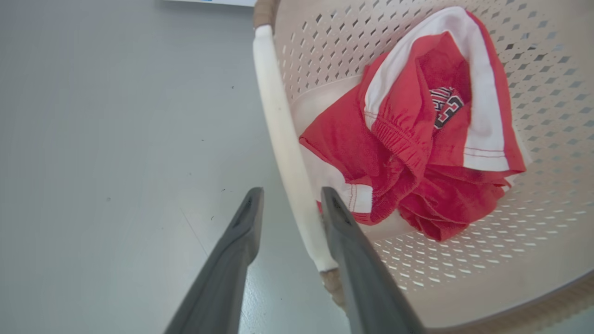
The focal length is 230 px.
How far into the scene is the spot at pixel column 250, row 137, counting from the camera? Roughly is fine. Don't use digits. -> two hundred fifty-five millimetres
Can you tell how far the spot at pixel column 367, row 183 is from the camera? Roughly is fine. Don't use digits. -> one hundred eighty-nine millimetres
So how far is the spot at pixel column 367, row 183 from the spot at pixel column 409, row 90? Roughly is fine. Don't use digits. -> eighty-one millimetres
